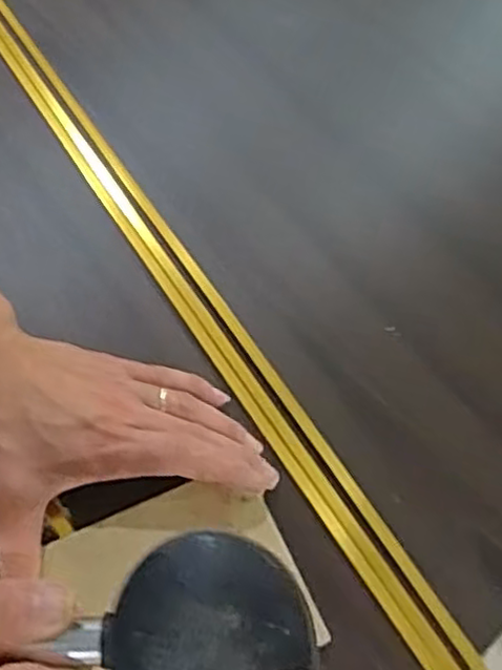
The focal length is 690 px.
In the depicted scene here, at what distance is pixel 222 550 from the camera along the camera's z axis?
254 mm

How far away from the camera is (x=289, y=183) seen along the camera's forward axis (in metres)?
0.538

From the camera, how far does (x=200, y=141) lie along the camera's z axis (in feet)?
1.754

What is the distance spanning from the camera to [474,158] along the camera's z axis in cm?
61.0

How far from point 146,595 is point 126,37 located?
48.9cm

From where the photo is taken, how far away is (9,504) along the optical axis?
364mm

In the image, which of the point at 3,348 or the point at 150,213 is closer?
the point at 3,348

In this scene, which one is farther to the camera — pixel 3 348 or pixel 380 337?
pixel 380 337

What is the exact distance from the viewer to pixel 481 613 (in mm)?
452

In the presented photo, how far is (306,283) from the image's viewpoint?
509mm

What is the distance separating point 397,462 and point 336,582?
0.269 ft

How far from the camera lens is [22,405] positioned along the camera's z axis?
14.66 inches

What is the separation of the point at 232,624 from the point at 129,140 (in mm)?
379

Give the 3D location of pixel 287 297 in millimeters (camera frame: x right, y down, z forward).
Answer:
(23, -30, 500)

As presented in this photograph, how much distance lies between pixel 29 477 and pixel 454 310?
314 millimetres

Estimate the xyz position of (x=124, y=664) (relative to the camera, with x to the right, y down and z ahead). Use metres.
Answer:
(-0.042, 0.100, 0.239)

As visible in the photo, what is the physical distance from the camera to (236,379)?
0.466m

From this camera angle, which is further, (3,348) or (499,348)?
(499,348)

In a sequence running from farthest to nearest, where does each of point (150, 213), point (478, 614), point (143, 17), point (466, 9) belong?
1. point (466, 9)
2. point (143, 17)
3. point (150, 213)
4. point (478, 614)

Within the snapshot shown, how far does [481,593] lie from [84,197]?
0.346m

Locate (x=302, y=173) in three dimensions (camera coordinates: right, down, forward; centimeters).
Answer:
(4.0, -13.0, 54.7)

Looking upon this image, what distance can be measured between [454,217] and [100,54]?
325 mm

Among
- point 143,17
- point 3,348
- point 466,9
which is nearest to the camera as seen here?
point 3,348
